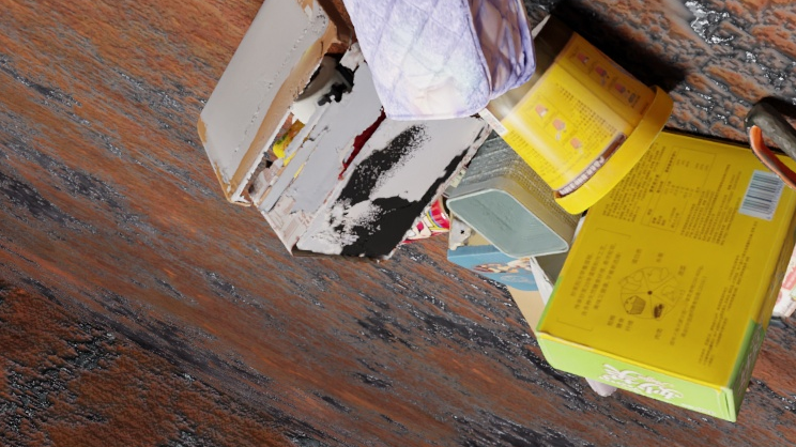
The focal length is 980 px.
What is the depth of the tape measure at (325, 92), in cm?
93.0
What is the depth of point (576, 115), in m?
0.69
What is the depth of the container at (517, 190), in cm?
85.4
